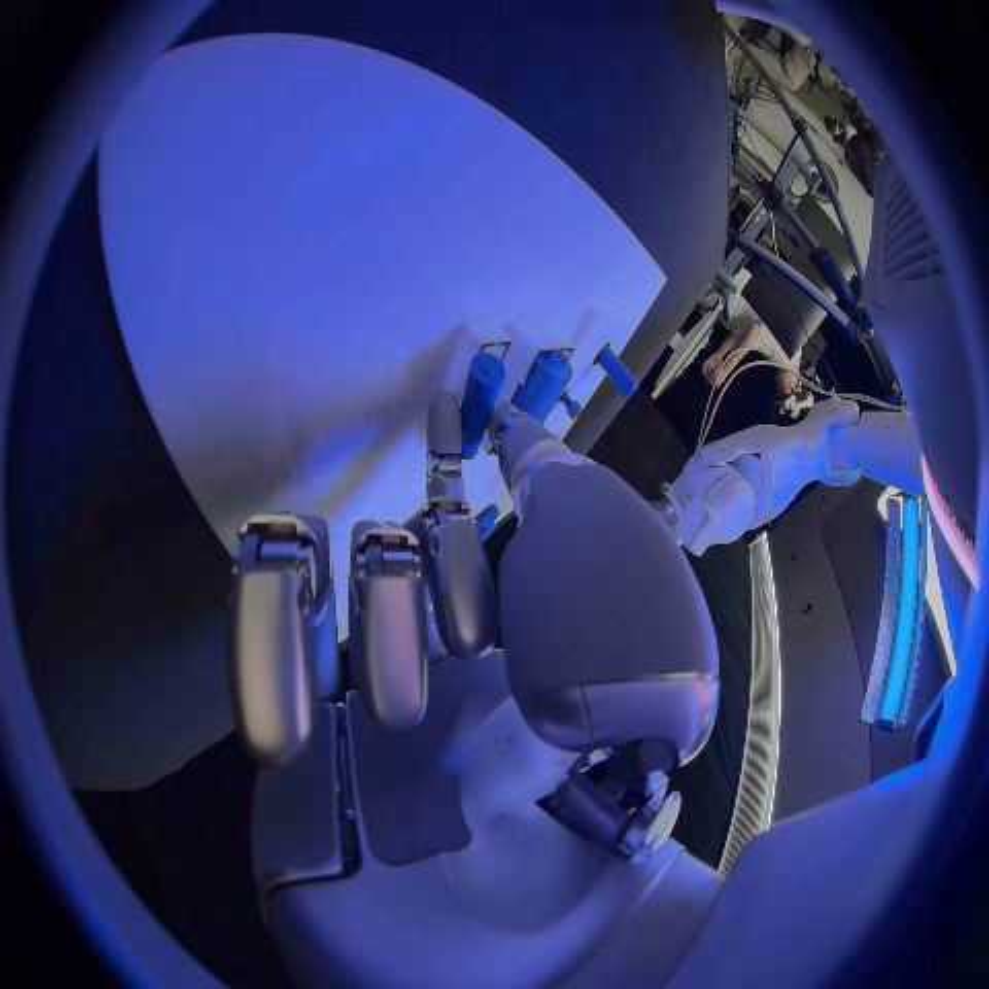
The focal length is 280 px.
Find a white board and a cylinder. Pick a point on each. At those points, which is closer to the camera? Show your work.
White board: at (308, 242), depth: about 5.0 cm
Cylinder: at (551, 371), depth: about 13.4 cm
Depths: 5.0 < 13.4
Answer: white board
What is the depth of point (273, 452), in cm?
8.2
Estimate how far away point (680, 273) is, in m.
0.266
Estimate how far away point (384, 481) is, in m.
0.148
